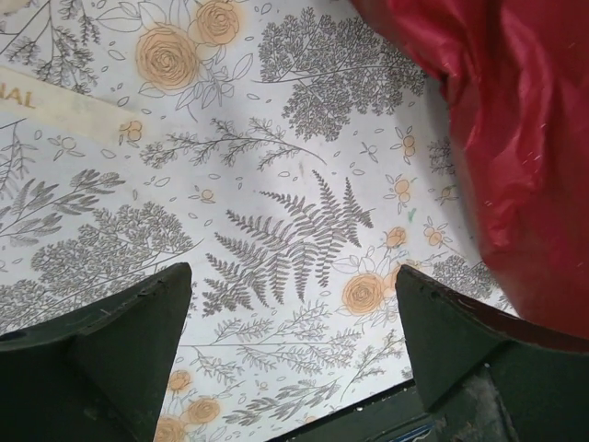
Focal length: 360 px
[request] Work out how far the red paper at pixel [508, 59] is from the camera's viewpoint.
[reply] 19.9 centimeters
[request] What is the lateral distance, with direction, from the gripper tips to the red paper?
[reply] 12.0 centimeters right
